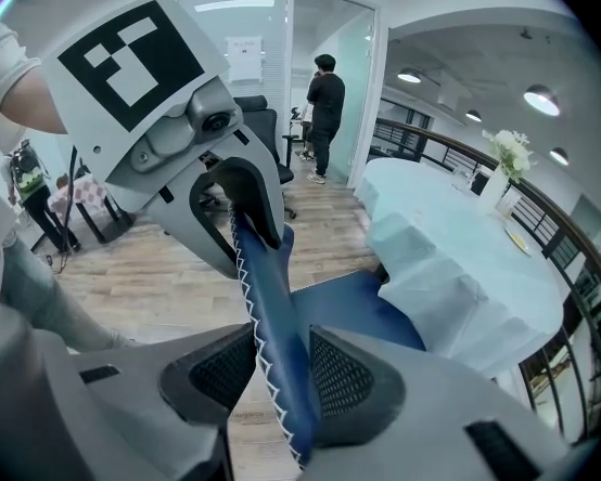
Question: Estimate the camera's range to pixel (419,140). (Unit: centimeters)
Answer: 126.9

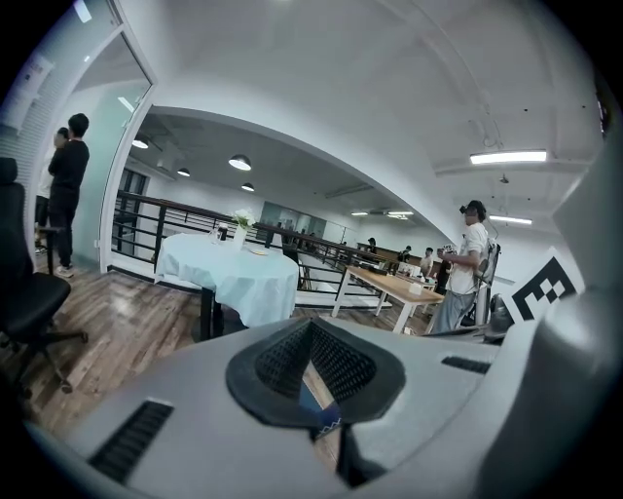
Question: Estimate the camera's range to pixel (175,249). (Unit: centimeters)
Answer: 62.9

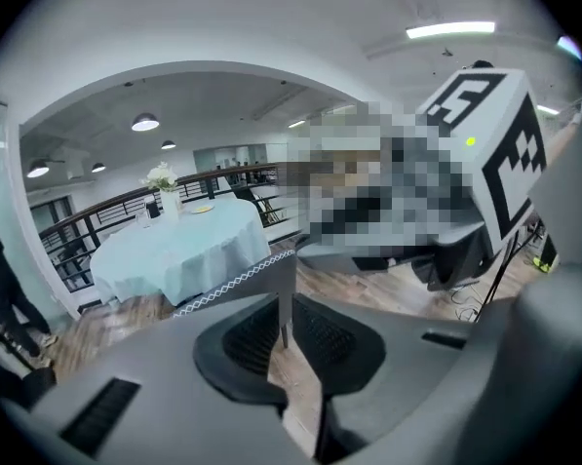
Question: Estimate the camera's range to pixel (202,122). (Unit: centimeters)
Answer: 379.4

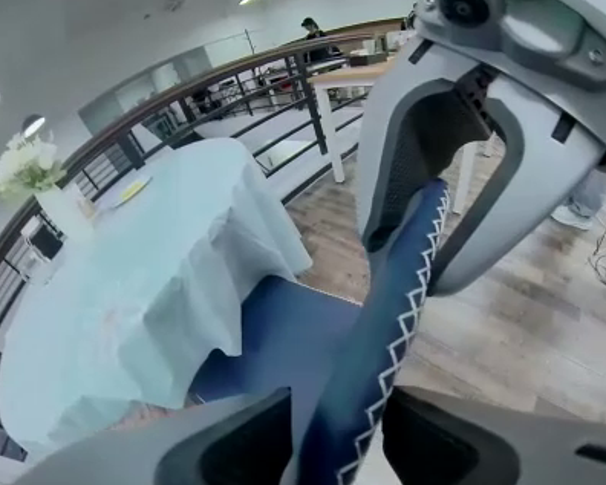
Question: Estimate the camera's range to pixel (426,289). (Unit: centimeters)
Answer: 10.4

